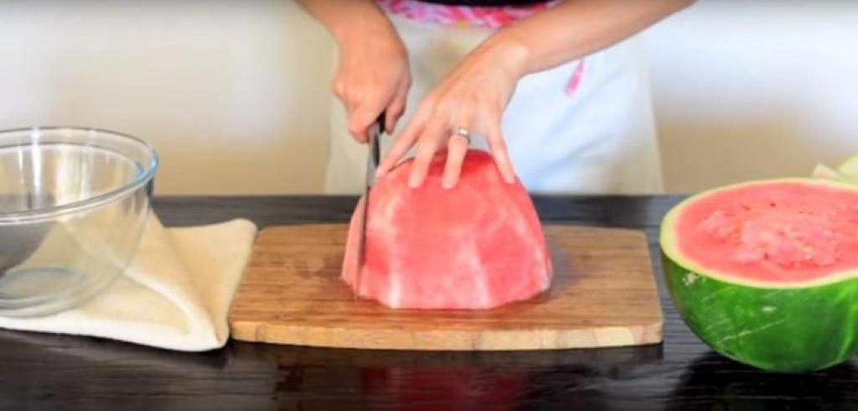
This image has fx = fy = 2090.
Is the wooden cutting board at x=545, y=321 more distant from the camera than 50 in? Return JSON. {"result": true}
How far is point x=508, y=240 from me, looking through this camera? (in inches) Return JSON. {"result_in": 77.6}
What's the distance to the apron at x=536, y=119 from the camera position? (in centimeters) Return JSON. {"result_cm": 235.7}
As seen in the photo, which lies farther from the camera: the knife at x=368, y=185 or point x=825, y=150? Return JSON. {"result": "point x=825, y=150"}
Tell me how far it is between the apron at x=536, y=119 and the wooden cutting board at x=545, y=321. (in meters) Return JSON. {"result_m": 0.464}
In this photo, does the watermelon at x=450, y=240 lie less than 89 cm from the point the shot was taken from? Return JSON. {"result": false}
